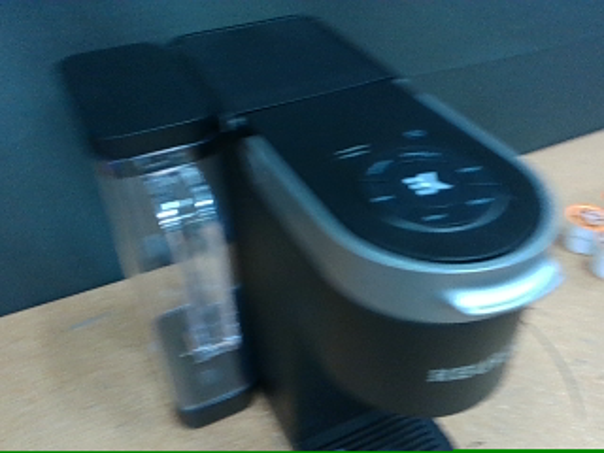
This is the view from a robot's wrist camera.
Tell me which of point (x=119, y=387) and point (x=331, y=87) is more distant from the lens. point (x=119, y=387)
Of point (x=578, y=21) and point (x=516, y=163), which is a longer way from the camera? point (x=578, y=21)
In terms of distance from the camera, by what margin does point (x=399, y=61) exceed point (x=78, y=40)? Report lengths in centimetres. about 13.4 cm
If you measured straight from point (x=516, y=163) to point (x=119, y=387) with a ruler, what would you get? Report lengths in centimetres. about 42.5 cm
please estimate depth for point (x=140, y=331)
Report lengths in centimetres. about 60.4 cm
